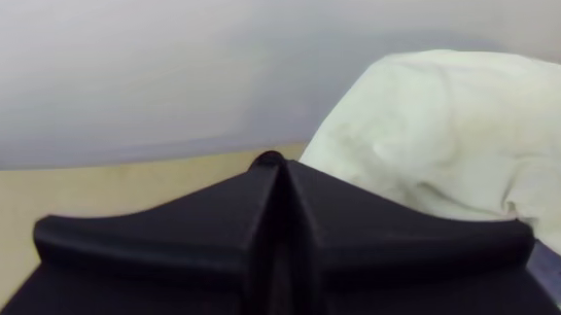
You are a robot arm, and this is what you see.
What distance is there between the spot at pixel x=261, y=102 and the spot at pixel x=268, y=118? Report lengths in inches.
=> 1.5
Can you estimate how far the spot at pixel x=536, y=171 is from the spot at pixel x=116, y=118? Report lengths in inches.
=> 21.8
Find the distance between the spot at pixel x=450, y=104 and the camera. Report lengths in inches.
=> 9.1
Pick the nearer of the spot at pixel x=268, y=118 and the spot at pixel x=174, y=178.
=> spot at pixel x=174, y=178
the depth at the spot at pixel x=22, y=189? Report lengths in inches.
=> 19.7
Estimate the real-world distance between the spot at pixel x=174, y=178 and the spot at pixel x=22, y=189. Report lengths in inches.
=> 12.2
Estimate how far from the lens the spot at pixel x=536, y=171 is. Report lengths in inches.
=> 7.3
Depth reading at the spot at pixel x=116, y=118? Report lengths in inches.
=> 20.8
